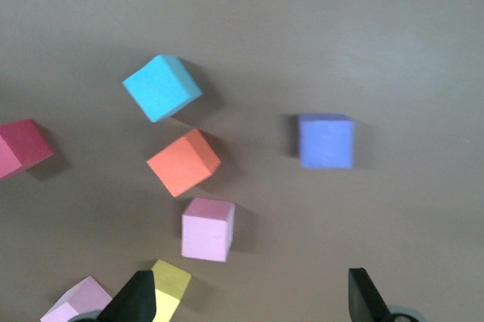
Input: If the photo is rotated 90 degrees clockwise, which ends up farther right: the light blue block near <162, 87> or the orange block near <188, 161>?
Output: the light blue block
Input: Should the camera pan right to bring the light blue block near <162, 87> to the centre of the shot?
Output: no
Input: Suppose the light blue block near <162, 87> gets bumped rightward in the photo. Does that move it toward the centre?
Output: yes
